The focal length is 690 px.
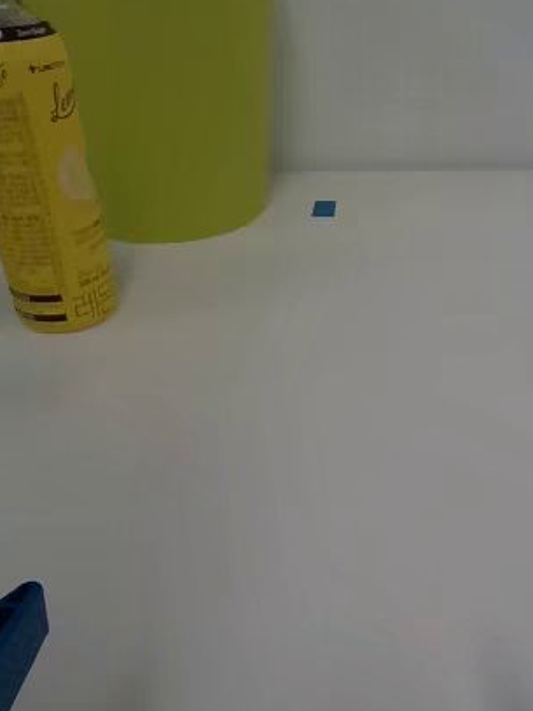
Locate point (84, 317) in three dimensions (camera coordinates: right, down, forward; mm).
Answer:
(-112, -23, 433)

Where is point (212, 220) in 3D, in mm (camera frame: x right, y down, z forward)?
(-42, -106, 552)

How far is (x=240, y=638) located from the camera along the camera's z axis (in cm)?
24.0

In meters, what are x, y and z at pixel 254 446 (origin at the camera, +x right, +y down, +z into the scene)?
(-0.006, 0.044, 0.332)

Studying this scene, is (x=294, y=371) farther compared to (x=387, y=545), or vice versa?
(x=294, y=371)

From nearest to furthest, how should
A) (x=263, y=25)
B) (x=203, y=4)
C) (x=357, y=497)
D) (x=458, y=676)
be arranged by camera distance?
1. (x=458, y=676)
2. (x=357, y=497)
3. (x=203, y=4)
4. (x=263, y=25)

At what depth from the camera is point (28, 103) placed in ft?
1.192

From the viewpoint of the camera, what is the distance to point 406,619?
0.243 meters

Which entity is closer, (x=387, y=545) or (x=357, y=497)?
(x=387, y=545)

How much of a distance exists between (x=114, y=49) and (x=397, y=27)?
0.275 metres

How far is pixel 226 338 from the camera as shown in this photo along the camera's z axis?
1.379 feet

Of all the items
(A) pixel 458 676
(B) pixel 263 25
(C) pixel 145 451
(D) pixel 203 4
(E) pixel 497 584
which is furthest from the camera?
(B) pixel 263 25

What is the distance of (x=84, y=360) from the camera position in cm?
40.7

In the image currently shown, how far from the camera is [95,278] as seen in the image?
42.8 centimetres

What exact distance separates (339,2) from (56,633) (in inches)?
22.12

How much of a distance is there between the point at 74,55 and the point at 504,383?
351 millimetres

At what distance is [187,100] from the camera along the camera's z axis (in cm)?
49.4

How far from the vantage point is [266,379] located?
380mm

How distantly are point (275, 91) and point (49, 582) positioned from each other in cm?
52.1

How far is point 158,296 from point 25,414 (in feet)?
0.464

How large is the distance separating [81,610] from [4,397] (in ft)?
0.529

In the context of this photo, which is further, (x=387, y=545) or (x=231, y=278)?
(x=231, y=278)

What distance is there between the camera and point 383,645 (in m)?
0.234
